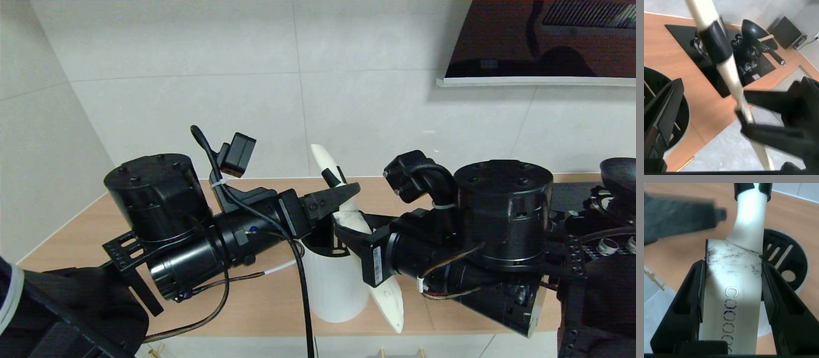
Question: the depth at the surface at (x=644, y=331) in mm? Number only.
Answer: 1366

Question: Which one's nearer, the surface at (x=786, y=276) or the surface at (x=691, y=249)?
Answer: surface at (x=786, y=276)

Question: Compute the depth difference, the surface at (x=657, y=271) minus the surface at (x=757, y=250). Answer in mm. Number only.
Answer: 418

